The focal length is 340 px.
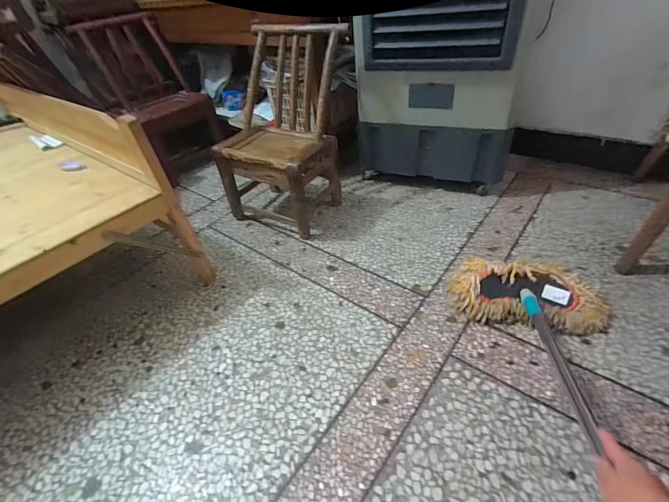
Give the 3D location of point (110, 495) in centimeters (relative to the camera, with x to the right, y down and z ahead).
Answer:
(-44.8, 48.9, 67.8)

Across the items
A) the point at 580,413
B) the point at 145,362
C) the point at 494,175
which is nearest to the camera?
the point at 580,413

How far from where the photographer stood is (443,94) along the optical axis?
1.18m

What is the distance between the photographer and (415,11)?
106.1 centimetres

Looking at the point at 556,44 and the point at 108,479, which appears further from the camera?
the point at 556,44

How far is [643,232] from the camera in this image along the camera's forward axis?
934 mm

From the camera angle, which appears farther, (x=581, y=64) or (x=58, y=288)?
(x=581, y=64)

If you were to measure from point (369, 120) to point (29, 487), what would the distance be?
4.595 feet

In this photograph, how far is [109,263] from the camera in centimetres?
119.9

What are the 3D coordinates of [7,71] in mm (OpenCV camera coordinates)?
(-1214, -664, 1257)

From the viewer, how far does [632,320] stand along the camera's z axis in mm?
873

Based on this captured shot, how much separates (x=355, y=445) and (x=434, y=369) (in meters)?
0.26

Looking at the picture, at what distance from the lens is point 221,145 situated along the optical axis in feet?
4.25

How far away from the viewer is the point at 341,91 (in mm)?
1527

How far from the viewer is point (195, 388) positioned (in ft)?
2.76

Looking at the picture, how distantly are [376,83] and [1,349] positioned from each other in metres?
1.42

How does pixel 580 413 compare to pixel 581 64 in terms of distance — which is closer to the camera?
pixel 580 413

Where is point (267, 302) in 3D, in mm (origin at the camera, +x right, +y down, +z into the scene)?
(-205, 158, 1041)

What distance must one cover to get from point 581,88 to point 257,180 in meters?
1.32

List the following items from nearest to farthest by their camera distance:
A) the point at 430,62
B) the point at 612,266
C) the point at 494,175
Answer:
the point at 612,266, the point at 430,62, the point at 494,175

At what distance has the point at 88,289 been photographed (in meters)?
1.12

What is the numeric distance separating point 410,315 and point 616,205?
91.5 cm

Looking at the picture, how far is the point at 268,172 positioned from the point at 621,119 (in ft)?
4.34
